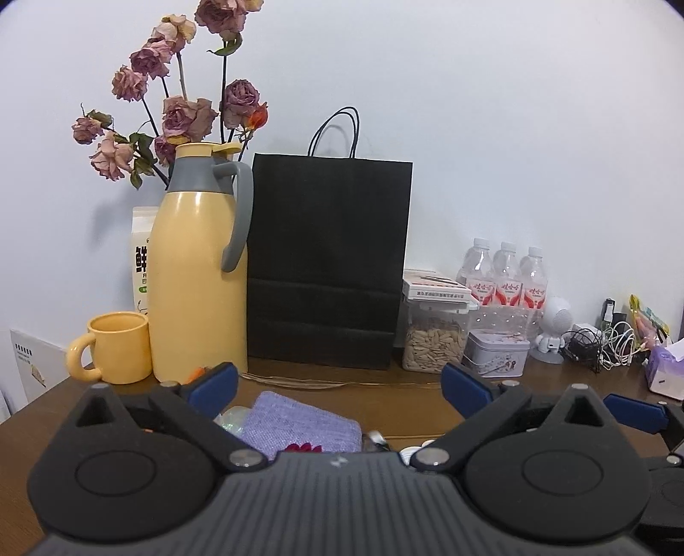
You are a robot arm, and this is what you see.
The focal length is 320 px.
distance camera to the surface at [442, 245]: 58.4 centimetres.
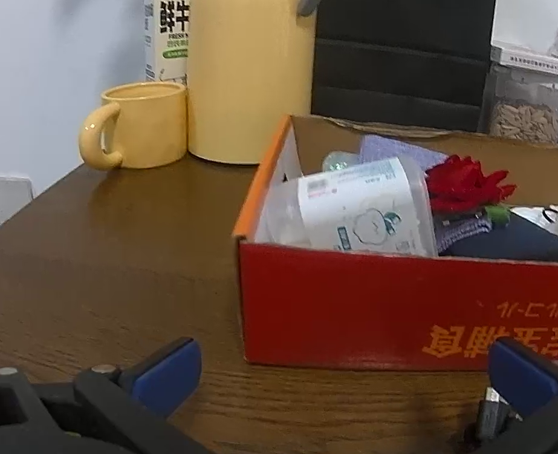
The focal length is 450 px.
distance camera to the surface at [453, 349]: 20.0 centimetres.
